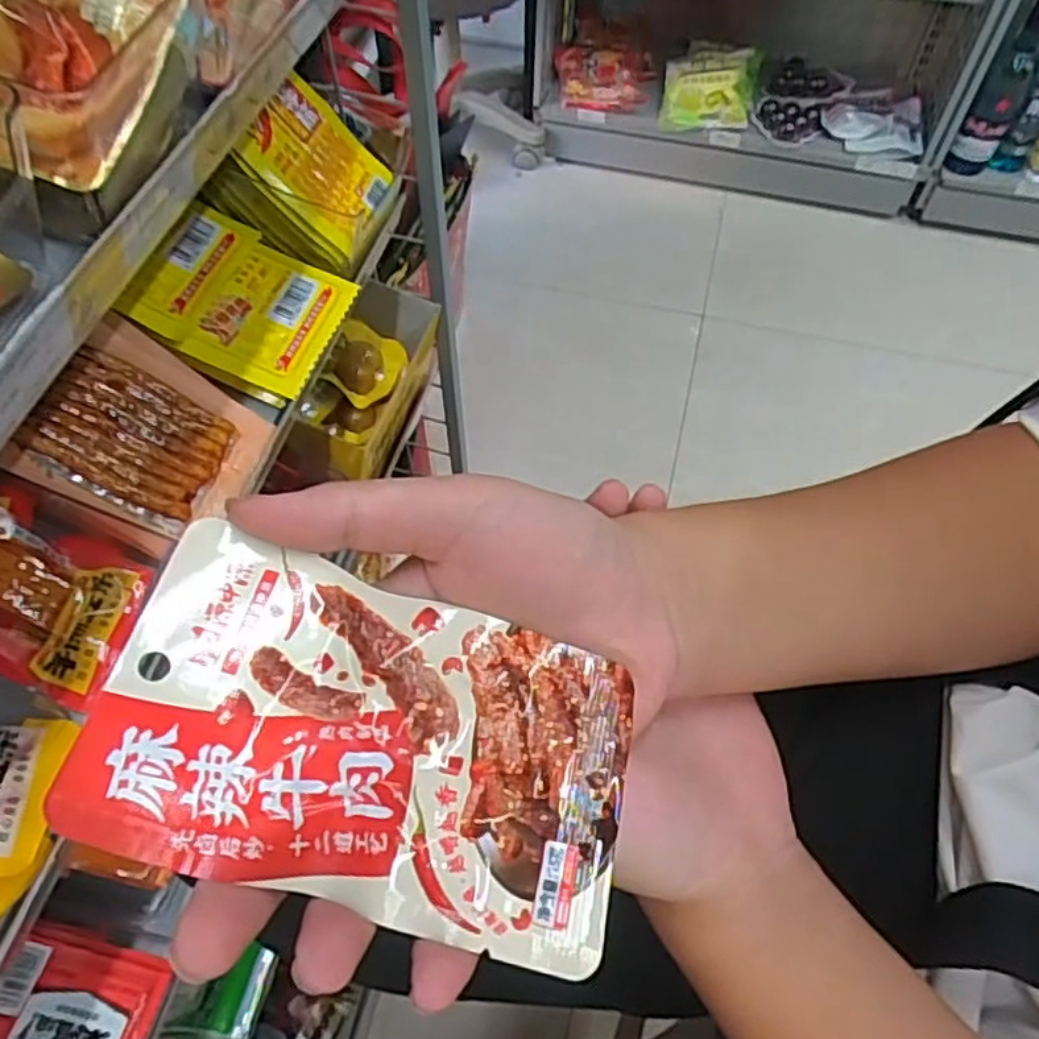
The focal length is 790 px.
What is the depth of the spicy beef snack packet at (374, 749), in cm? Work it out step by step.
Edge pixels: (100, 683), (616, 843)
Real span ≈ 14.7 cm
Span in pixels = √((616 - 100)² + (843 - 683)²) = 540 px
Depth = focal length · real span / span in pixels = 790 · 14.7 / 540 = 21.5 cm
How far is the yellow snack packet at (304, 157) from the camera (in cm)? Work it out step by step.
Edge pixels: (257, 118), (373, 229)
Real span ≈ 9.3 cm
Span in pixels = √((373 - 257)² + (229 - 118)²) = 161 px
Depth = focal length · real span / span in pixels = 790 · 9.3 / 161 = 45.6 cm
